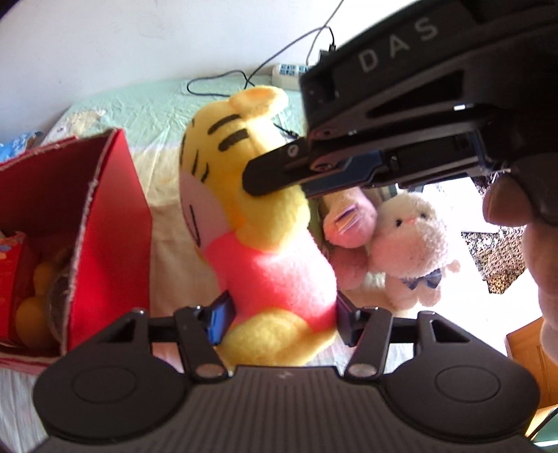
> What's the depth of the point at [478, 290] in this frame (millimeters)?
Approx. 278 millimeters.
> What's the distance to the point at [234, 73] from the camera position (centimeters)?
Approx. 53.5 centimeters.
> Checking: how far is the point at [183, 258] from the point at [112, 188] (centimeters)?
Approx. 11.7 centimeters.
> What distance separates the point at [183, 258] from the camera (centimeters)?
Approx. 26.0 centimeters.
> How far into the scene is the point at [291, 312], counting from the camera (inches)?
Approx. 4.6 inches.
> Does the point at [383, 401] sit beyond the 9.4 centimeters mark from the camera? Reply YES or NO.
NO.
